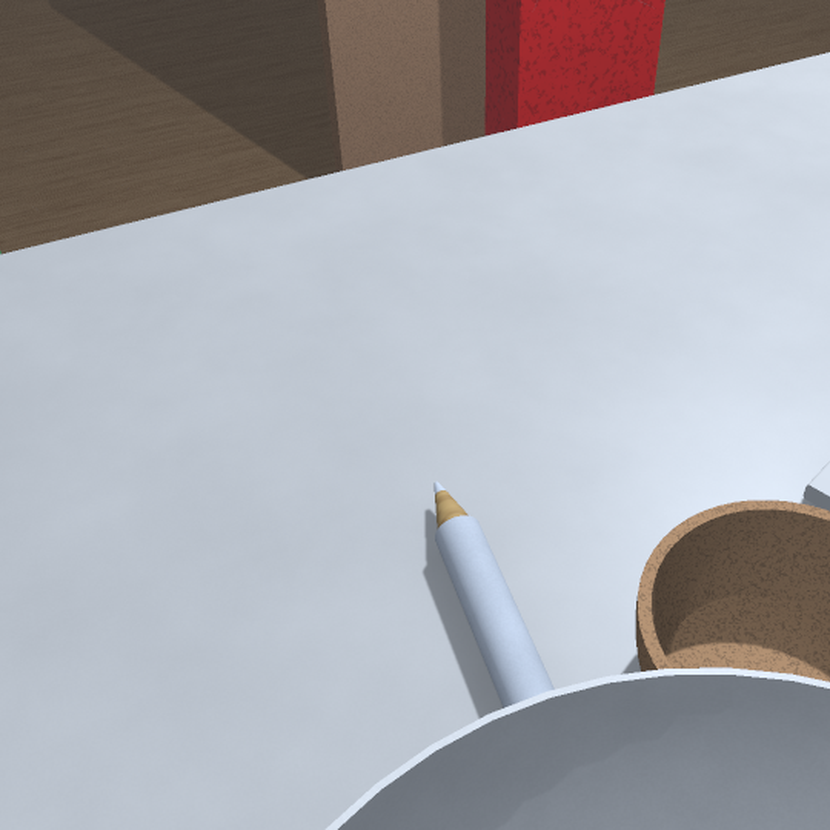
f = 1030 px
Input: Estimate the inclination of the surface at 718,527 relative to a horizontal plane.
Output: About 87 degrees
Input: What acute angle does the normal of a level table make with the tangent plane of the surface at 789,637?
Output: About 90 degrees
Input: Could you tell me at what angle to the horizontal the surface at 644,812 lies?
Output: About 62 degrees
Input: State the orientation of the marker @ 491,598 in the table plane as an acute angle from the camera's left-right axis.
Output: About 73 degrees
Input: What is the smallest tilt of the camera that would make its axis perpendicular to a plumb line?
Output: About 44 degrees
